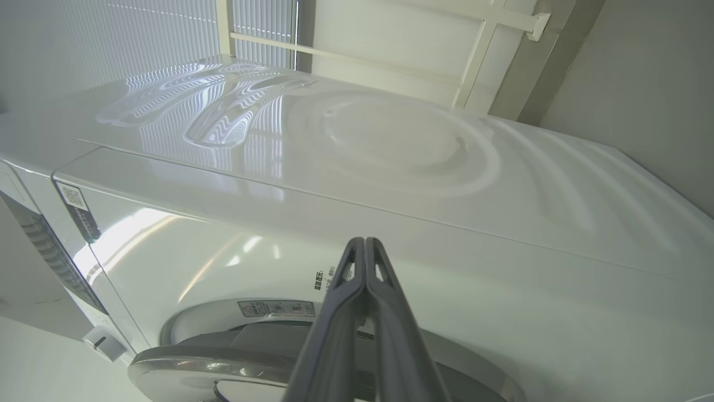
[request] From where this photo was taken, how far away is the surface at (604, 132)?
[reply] 536 mm from the camera.
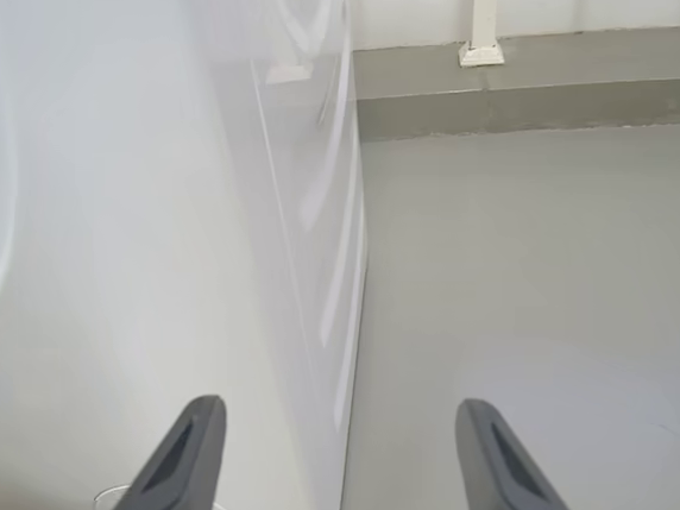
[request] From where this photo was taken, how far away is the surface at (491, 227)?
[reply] 754 mm from the camera.
